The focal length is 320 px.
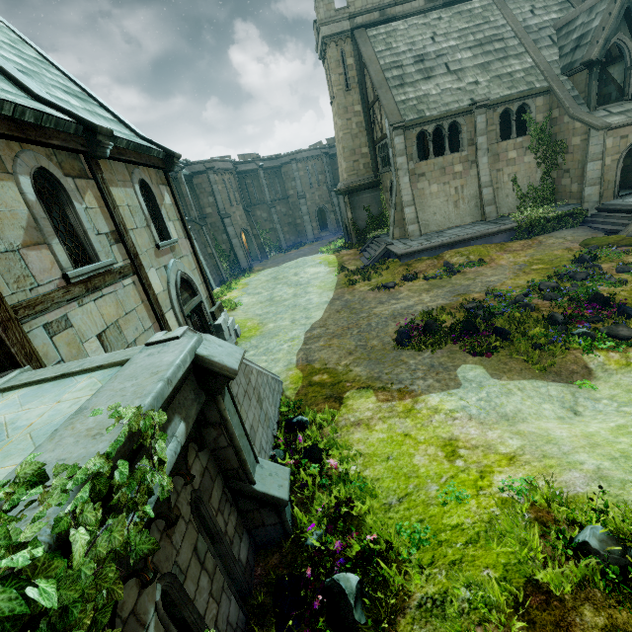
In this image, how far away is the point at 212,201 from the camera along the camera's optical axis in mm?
29578

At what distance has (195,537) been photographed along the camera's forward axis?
3.76 m

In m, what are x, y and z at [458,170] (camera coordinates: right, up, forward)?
(8.96, 9.15, 19.84)

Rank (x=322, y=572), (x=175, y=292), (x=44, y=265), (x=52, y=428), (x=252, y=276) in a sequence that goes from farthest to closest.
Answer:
(x=252, y=276) → (x=175, y=292) → (x=44, y=265) → (x=322, y=572) → (x=52, y=428)

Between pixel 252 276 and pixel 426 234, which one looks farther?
pixel 252 276

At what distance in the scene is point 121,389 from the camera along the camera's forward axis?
3236mm

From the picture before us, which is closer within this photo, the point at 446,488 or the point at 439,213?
the point at 446,488

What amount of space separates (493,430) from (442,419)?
995 millimetres

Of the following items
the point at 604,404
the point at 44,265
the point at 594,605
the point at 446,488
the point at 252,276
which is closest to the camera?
the point at 594,605

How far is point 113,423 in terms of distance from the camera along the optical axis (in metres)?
2.67

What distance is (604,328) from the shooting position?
27.5ft

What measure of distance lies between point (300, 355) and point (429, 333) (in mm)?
4473

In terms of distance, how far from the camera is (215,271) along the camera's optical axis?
1086 inches

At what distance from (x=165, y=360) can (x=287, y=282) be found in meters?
18.1

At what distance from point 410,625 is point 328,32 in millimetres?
29282

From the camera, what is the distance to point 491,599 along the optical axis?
346 cm

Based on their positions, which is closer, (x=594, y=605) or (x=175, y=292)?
(x=594, y=605)

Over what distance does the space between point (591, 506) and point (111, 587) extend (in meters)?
5.02

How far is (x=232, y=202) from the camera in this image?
102 ft

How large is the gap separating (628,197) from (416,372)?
18.8m

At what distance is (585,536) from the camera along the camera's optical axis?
138 inches

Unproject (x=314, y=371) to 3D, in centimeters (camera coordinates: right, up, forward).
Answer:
(-5, -179, 1016)

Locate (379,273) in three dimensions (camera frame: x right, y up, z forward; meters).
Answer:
(3.65, 2.46, 18.09)
